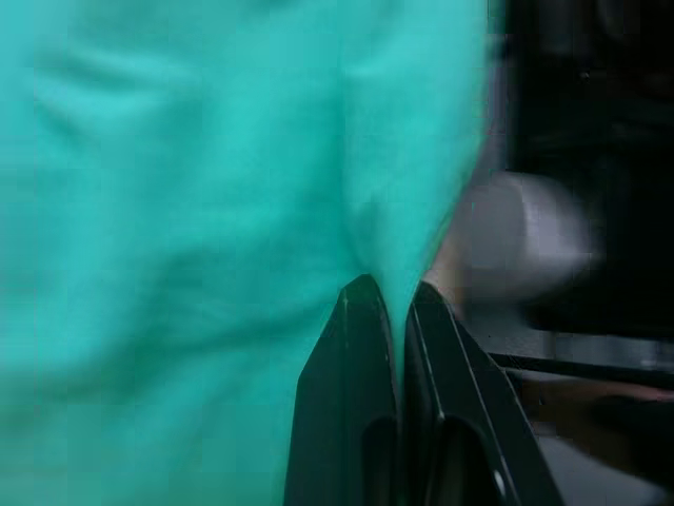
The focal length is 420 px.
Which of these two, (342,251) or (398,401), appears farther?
(342,251)

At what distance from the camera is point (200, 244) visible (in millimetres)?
92

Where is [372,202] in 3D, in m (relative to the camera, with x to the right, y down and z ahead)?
(0.007, -0.010, 0.087)

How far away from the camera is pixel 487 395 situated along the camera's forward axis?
0.202ft

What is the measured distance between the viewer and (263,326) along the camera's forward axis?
0.10 metres

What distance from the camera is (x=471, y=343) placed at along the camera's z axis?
0.230 feet

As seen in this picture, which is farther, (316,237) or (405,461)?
(316,237)

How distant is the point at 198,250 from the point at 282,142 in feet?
0.10

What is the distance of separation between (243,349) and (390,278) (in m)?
0.04

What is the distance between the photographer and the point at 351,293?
0.08m

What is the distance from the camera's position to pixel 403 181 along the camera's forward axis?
0.08m

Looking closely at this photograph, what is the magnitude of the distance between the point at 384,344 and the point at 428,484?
22 mm

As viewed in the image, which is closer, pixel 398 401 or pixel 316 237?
pixel 398 401

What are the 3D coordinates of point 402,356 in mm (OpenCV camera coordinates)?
(11, 18, 72)

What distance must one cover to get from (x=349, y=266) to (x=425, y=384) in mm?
36

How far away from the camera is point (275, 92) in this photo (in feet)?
0.32

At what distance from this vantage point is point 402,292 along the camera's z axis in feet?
0.25

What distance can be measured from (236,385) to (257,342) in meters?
0.01

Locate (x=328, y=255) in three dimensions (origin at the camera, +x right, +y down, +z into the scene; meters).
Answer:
(-0.002, 0.001, 0.095)

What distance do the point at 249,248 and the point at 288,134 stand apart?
0.091 ft

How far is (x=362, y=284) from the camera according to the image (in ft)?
0.26
